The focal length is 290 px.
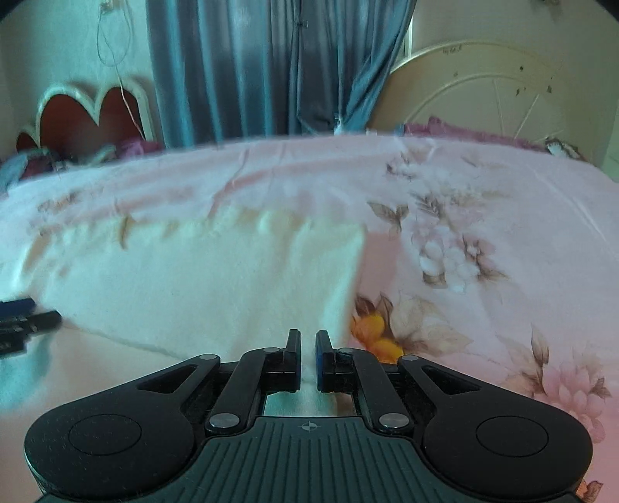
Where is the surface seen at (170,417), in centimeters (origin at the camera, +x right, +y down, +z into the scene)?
(-3.1, 3.4, 5.3)

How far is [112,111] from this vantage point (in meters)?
1.230

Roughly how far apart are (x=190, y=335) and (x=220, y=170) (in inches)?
10.60

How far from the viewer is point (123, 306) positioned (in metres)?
0.207

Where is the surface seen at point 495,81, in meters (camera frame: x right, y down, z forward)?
(1.036, -1.036, 1.105)

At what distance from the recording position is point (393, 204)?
1.023 feet

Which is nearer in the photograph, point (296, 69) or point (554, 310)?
point (554, 310)

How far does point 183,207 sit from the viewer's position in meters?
0.318

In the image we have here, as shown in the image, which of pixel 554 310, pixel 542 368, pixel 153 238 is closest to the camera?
pixel 542 368

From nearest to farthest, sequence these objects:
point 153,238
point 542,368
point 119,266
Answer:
point 542,368, point 119,266, point 153,238

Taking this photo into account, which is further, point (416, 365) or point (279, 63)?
point (279, 63)

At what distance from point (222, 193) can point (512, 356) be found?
0.344 meters

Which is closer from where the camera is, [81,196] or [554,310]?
[554,310]

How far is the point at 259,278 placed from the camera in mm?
225

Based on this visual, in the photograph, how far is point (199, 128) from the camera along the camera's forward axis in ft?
4.401

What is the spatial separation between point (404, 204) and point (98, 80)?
192.1cm

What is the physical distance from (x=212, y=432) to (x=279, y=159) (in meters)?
0.391

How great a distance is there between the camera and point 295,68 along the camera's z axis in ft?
3.781

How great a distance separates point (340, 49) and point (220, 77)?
0.613m

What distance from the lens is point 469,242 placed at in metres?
0.261

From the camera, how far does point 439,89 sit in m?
1.202

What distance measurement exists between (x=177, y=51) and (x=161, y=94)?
0.870 ft

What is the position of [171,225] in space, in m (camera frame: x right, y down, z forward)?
(-0.153, -0.046, 0.292)
